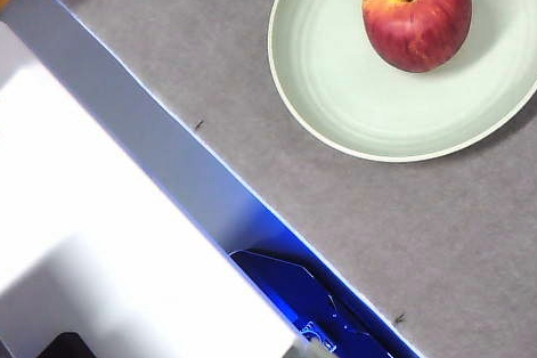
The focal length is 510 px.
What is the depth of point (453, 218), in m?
0.36
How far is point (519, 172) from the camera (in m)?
0.35
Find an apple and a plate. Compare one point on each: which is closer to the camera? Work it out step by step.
Apple: pixel (417, 24), depth ≈ 31.3 cm
Plate: pixel (369, 110), depth ≈ 38.0 cm
Comparison: 31.3 < 38.0
Closer to the camera: apple
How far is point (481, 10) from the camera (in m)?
0.37
